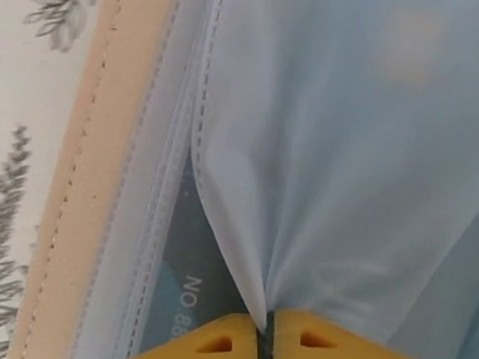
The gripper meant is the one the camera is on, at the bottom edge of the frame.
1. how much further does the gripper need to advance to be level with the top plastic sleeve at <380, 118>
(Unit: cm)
1.6 centimetres
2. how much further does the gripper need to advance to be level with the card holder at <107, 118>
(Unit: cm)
2.3 centimetres
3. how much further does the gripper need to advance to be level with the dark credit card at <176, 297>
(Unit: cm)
1.1 centimetres
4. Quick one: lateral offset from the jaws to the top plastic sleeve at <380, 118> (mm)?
18 millimetres to the right
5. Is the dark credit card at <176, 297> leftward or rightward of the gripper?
Left
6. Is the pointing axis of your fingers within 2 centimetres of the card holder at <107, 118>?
No
